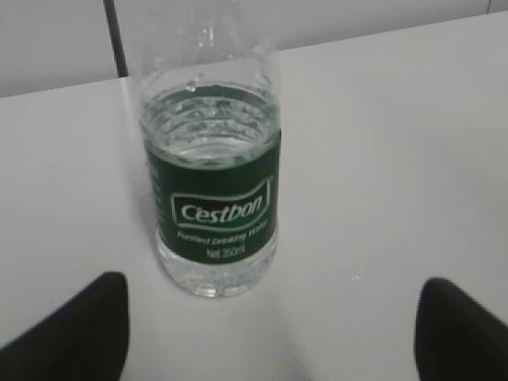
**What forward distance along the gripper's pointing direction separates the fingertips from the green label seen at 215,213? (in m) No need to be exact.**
0.08 m

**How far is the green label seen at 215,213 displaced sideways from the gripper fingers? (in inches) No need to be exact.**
Left 1 in

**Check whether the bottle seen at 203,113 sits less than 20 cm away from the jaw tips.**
Yes

